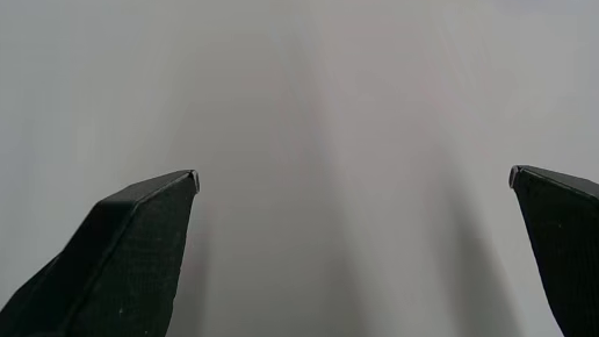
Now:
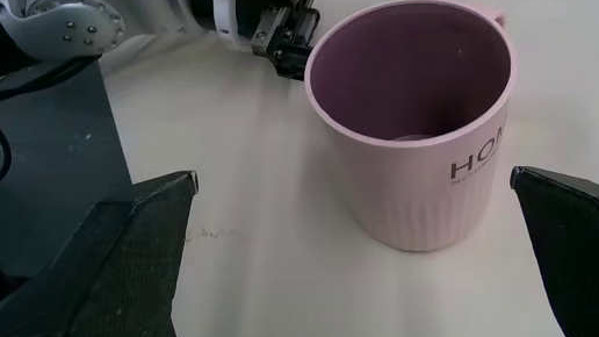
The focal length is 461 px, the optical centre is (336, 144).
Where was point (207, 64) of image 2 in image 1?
out of view
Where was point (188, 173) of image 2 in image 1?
on the gripper
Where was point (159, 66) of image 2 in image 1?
out of view
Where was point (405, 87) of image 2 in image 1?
out of view
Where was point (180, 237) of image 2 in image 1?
on the gripper
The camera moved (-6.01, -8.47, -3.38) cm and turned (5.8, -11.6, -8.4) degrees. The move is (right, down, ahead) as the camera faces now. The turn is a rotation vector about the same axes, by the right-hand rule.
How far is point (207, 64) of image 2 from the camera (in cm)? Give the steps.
Match in image 1: out of view, so can't triangulate
Depth by eye ≈ 34.8 cm
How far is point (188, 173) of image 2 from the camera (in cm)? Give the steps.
Match in image 1: it moves with the camera, so can't triangulate
Depth by eye ≈ 9.8 cm
